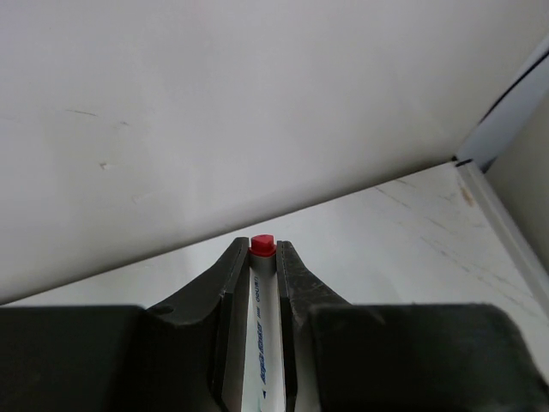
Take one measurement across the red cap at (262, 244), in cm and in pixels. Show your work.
Physical size ≈ 1.0 cm
Edges: (262, 234), (262, 257)
Apparent size = 257 - 234 = 23 px
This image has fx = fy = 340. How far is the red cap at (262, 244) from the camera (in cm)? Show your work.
Distance from the camera = focal length · physical size / apparent size = 340 · 1.0 / 23 = 14.8 cm
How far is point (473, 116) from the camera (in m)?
0.443
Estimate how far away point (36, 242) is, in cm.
33.7
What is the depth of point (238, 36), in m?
0.219
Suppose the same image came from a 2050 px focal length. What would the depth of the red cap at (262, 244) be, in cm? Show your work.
Distance from the camera = focal length · physical size / apparent size = 2050 · 1.0 / 23 = 89.1 cm
